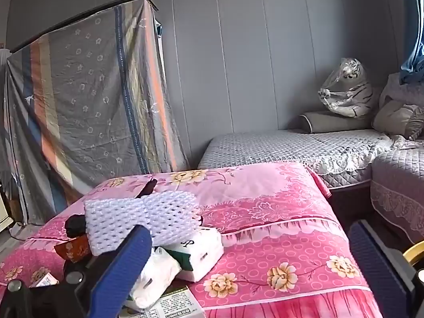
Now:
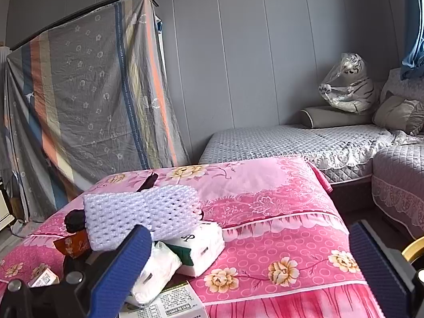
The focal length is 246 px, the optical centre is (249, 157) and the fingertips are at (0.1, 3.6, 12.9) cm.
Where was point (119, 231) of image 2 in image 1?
[119, 236]
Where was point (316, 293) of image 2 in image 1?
[315, 298]
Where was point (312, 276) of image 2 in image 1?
[311, 281]
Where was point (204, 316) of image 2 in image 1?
out of view
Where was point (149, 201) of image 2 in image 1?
[149, 207]
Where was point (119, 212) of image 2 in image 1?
[120, 218]
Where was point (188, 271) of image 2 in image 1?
[187, 277]
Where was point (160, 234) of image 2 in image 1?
[160, 239]
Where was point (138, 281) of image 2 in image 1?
[138, 285]
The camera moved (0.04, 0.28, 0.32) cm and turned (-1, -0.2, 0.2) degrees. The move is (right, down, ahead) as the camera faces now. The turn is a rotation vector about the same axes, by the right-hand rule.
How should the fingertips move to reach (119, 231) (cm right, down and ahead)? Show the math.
In image 1: (119, 236)
Lens distortion: too large to triangulate
Depth by eye ≈ 22.3 cm
Right of the camera ≈ -13.7 cm
Down from the camera ≈ 7.7 cm
From the fingertips = (right, down, depth) - fingertips = (-13.7, 7.7, 22.3) - (0.1, 3.6, 12.9) = (-13.8, 4.1, 9.4) cm
Between the fingers? no
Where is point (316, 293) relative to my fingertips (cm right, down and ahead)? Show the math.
In image 1: (315, 298)
Lens distortion: too large to triangulate
Depth by eye ≈ 24.5 cm
Right of the camera ≈ 7.8 cm
Down from the camera ≈ 15.7 cm
From the fingertips = (right, down, depth) - fingertips = (7.8, 15.7, 24.5) - (0.1, 3.6, 12.9) = (7.7, 12.1, 11.6) cm
Between the fingers? no
